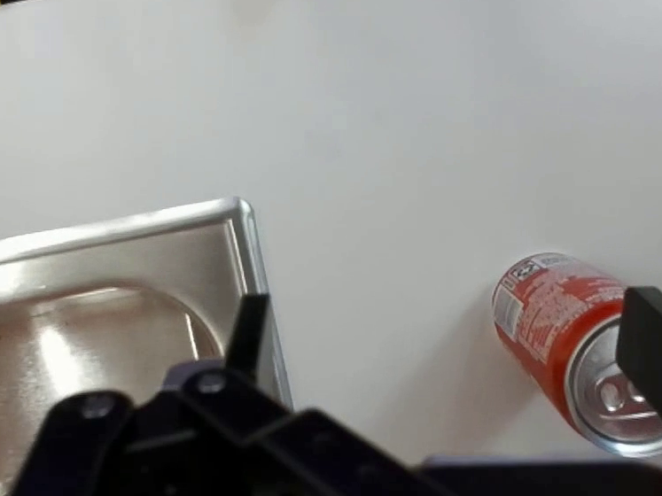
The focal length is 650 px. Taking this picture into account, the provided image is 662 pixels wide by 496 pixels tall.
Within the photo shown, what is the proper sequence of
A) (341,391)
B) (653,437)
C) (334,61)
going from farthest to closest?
(341,391), (334,61), (653,437)

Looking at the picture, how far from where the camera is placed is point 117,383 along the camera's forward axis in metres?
0.35

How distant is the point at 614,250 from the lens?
1.068 ft

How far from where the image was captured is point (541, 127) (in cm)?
31.7

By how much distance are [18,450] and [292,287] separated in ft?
0.59

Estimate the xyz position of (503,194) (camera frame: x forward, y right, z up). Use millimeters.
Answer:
(322, 85, 26)

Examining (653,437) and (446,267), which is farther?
(446,267)

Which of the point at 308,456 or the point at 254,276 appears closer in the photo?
the point at 308,456

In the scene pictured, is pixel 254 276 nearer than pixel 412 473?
No

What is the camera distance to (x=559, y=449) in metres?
0.35

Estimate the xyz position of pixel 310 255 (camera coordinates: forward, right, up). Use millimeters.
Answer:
(329, -10, -4)

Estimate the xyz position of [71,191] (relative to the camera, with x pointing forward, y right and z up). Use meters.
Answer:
(0.327, -0.131, 0.028)

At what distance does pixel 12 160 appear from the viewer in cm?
32.5

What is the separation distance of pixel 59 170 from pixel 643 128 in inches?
11.34

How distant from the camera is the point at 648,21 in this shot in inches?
12.15

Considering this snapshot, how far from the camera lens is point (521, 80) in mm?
314

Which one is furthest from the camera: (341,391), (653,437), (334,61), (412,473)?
(341,391)

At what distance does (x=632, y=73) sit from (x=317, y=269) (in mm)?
178

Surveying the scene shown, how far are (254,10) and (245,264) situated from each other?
4.86 inches

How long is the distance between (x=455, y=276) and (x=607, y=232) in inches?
3.04

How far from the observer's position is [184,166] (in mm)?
324

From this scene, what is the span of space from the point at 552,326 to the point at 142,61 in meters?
0.22

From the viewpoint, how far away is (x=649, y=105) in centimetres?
31.5
